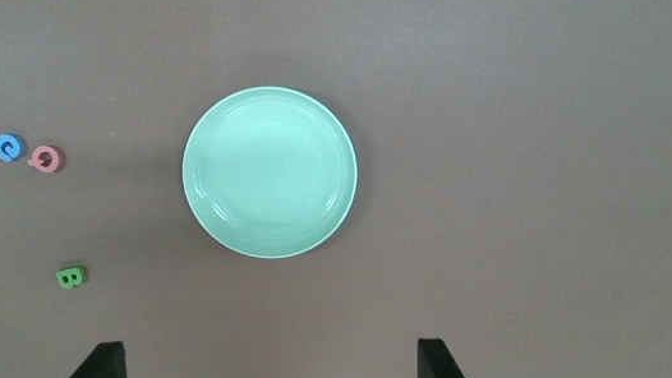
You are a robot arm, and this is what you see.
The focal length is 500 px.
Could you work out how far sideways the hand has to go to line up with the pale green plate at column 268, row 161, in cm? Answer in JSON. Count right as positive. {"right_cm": -2.7}
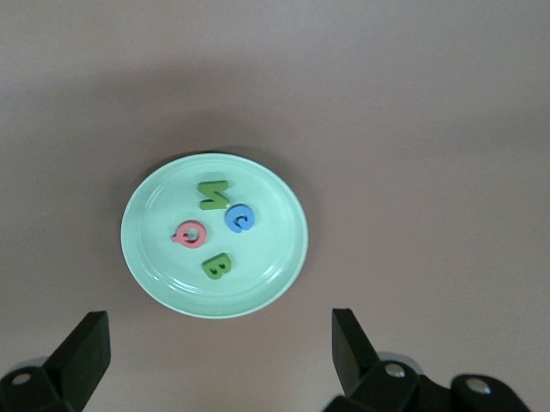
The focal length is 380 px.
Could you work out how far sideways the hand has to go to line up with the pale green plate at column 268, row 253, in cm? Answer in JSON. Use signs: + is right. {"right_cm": 3.9}
